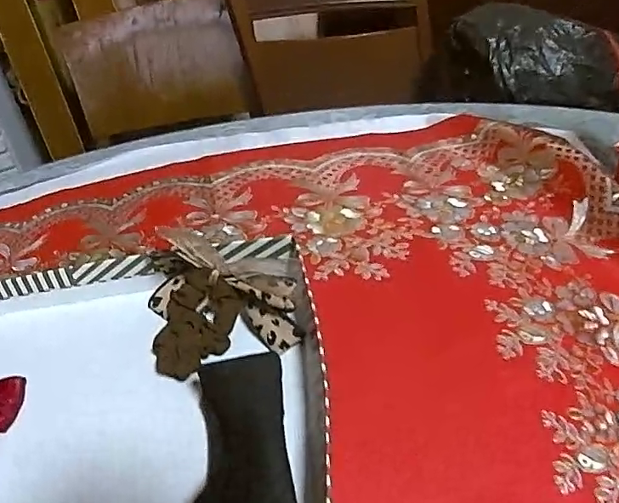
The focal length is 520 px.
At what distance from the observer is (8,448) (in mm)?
288

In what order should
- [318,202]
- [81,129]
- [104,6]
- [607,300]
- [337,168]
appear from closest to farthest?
[607,300] → [318,202] → [337,168] → [104,6] → [81,129]

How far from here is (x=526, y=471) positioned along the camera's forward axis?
274 millimetres

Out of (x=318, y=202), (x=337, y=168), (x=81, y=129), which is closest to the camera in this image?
(x=318, y=202)

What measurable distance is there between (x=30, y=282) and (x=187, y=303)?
146 mm

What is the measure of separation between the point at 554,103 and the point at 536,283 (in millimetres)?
553

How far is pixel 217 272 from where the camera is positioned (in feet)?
1.20

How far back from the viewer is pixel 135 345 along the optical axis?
0.36 metres

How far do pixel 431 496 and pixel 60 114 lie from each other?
1118 mm

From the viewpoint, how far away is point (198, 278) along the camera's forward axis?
1.201 ft

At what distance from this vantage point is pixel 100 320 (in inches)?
15.12

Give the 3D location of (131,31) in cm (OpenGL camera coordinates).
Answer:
(-31.9, 46.3, -95.3)

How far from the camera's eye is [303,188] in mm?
526

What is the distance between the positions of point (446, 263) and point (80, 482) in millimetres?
323

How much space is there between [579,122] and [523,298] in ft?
1.45

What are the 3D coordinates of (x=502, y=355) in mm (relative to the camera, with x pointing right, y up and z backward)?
(138, -63, -345)

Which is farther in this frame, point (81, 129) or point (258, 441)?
point (81, 129)

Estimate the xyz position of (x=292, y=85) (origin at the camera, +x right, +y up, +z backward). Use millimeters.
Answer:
(-18, 323, -981)

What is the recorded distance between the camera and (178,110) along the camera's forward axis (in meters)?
1.05

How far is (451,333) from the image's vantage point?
363mm

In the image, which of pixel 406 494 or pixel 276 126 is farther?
pixel 276 126

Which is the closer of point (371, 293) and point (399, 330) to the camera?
point (399, 330)

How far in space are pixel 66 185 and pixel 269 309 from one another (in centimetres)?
37.6
